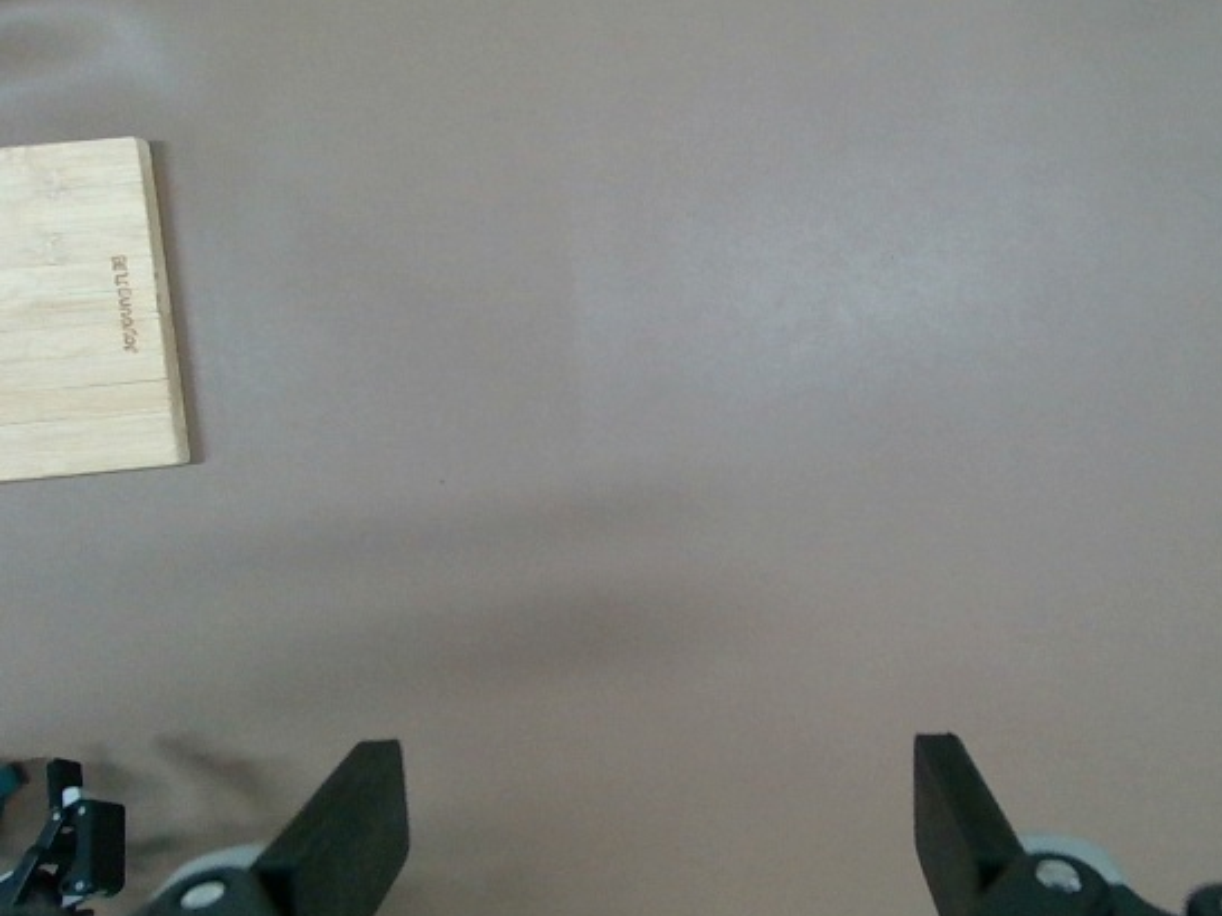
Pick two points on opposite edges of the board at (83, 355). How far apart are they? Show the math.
Physical size ≈ 23.4 cm
Edge pixels: (64, 145), (95, 472)
Size in the image = √((95 − 64)² + (472 − 145)²) = 328 px
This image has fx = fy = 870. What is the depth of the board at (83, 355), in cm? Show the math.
Depth = focal length × physical size ÷ size in the image = 870 × 23.4 ÷ 328 = 62.1 cm
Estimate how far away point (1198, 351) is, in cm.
64.2
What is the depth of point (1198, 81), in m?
0.63
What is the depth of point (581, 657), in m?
0.66
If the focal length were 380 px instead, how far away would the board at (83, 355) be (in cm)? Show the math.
Depth = focal length × physical size ÷ size in the image = 380 × 23.4 ÷ 328 = 27.1 cm
